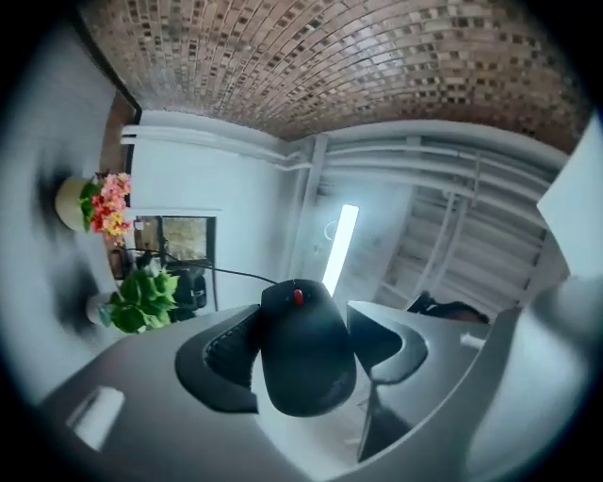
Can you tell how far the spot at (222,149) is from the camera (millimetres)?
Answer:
1469 millimetres.
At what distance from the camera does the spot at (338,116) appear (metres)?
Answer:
1.153 metres.
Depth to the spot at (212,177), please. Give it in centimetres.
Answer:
165.2 centimetres.
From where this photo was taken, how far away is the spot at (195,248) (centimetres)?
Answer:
200.9 centimetres.
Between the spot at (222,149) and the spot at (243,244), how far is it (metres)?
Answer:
1.482 metres.
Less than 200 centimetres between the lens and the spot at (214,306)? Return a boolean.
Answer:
False
